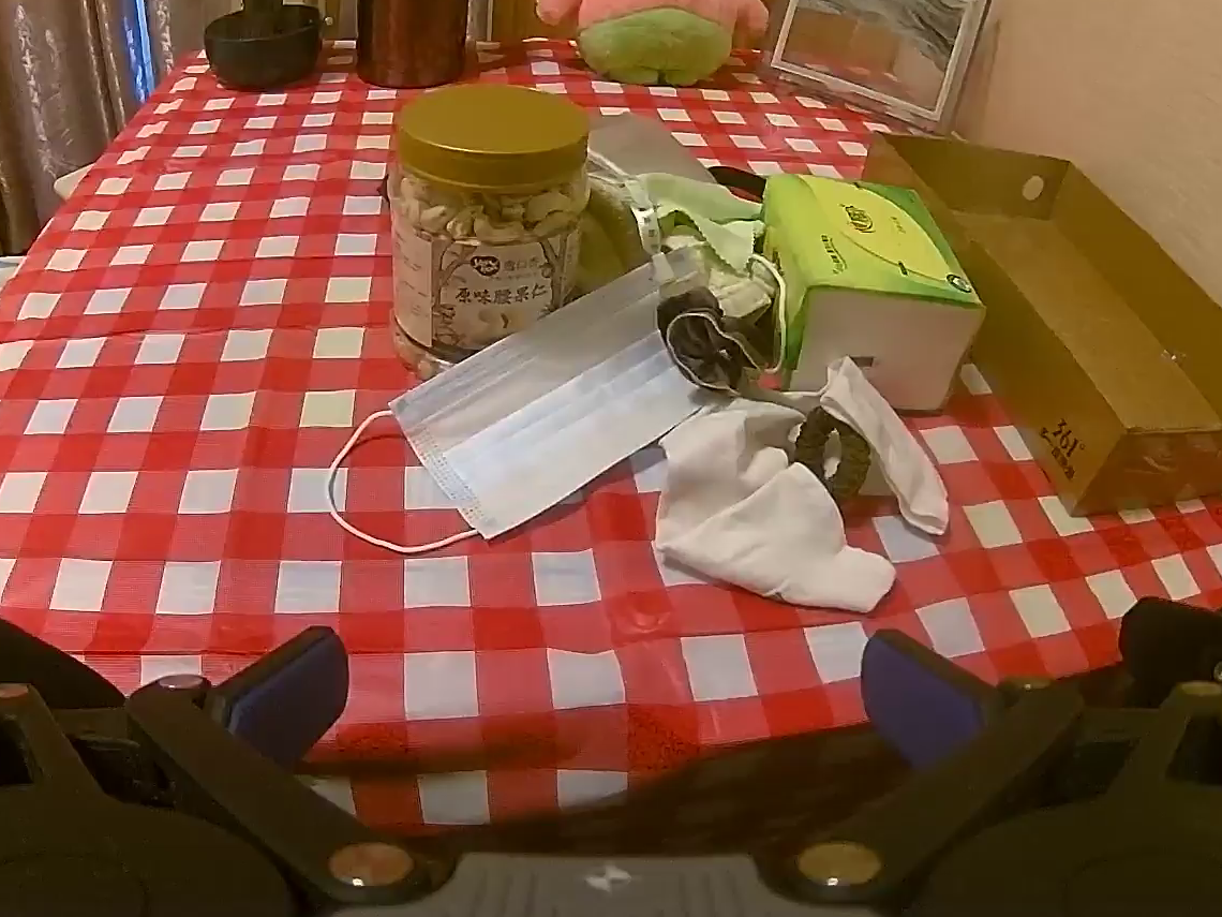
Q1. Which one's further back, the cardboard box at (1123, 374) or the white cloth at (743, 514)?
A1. cardboard box

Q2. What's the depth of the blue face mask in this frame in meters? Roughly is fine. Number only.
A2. 0.39

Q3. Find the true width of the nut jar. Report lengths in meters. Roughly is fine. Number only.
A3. 0.09

